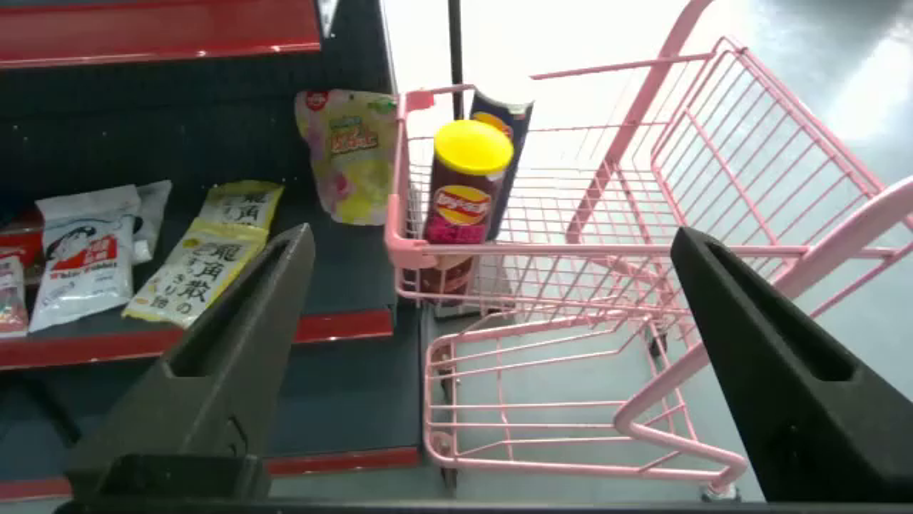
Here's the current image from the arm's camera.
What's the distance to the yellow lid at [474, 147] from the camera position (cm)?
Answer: Looks like 39.4 cm.
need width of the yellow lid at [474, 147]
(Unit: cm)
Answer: Looks like 6.7 cm.
